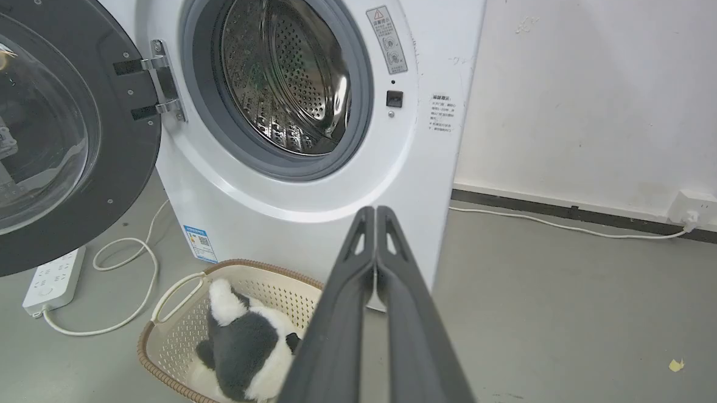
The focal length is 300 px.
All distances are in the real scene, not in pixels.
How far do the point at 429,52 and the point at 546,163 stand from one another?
0.719 m

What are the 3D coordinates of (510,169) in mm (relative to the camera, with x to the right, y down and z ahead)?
(481, -101, 920)

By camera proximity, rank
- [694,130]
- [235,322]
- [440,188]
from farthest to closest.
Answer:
[694,130] → [235,322] → [440,188]

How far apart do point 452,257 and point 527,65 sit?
1.809ft

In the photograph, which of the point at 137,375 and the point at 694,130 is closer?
the point at 137,375

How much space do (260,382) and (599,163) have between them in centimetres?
99.8

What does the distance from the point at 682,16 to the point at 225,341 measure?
1.159 meters

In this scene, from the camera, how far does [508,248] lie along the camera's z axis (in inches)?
33.37

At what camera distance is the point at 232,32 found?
1.764 feet

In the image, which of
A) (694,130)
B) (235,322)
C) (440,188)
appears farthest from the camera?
(694,130)

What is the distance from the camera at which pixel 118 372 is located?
573mm

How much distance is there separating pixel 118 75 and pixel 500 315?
0.853m

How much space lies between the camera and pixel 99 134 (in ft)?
1.517

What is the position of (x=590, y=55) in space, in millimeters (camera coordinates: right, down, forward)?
(576, -364, 699)

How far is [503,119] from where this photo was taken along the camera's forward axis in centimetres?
85.2

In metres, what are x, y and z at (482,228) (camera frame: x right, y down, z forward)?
(0.393, 0.083, 0.928)

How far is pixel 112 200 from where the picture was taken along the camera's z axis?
1.704 ft

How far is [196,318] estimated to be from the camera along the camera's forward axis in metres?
0.580

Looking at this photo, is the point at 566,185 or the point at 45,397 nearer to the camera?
the point at 45,397

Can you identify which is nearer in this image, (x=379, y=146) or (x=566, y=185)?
(x=379, y=146)

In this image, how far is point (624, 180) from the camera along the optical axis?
81.9 centimetres

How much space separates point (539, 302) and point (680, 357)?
0.278 metres

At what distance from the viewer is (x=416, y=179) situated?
17.30 inches
